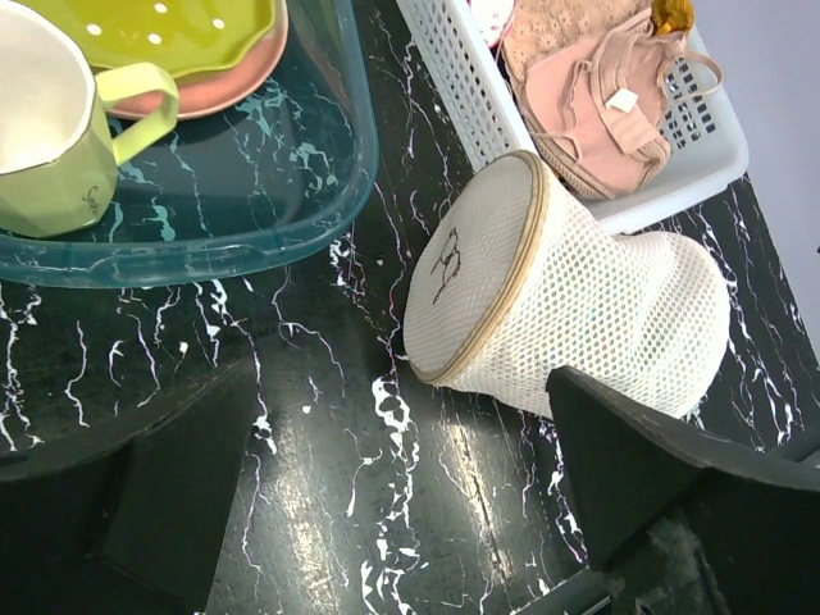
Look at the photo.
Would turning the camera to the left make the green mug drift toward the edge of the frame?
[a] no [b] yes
a
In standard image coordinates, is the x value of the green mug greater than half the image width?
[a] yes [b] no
b
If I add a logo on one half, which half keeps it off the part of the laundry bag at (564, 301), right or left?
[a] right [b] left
b
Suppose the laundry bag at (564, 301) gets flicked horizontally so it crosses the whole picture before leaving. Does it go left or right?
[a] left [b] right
a
